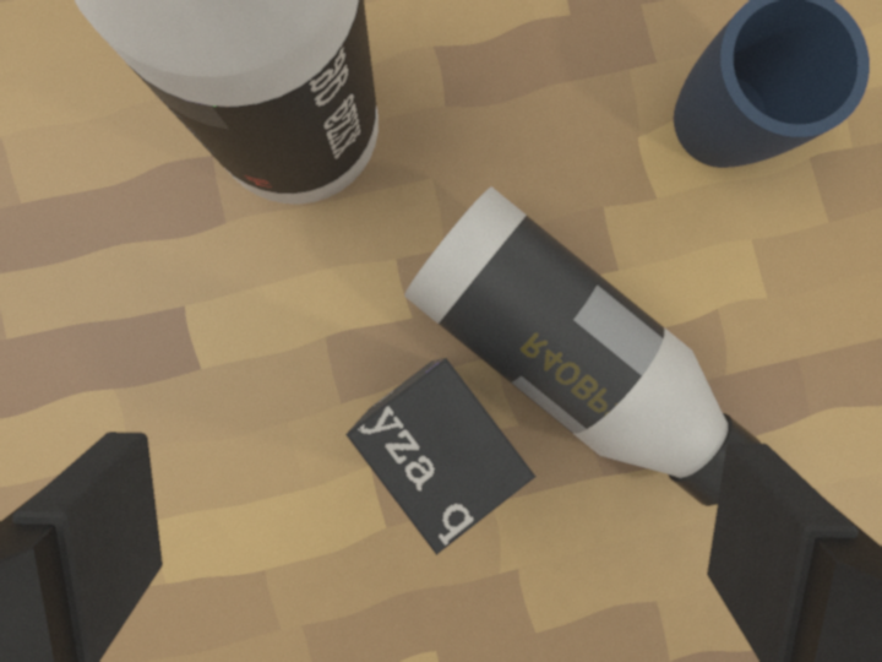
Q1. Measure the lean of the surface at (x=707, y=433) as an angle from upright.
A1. 65°

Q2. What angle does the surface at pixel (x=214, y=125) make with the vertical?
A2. 0°

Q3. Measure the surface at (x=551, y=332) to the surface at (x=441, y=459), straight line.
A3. 2.7 in

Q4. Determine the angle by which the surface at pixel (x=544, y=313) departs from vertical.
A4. 84°

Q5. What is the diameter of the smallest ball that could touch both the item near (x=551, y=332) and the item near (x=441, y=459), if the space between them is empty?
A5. 0.4 in

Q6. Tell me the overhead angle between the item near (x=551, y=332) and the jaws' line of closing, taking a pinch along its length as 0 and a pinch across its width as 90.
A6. 38°

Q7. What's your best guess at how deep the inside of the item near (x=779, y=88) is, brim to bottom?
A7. 1.8 in

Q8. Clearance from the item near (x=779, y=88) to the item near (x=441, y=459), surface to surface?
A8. 4.9 in

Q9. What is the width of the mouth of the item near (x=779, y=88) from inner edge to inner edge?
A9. 1.6 in

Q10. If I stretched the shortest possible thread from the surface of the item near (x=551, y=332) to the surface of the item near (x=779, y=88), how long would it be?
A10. 2.5 in

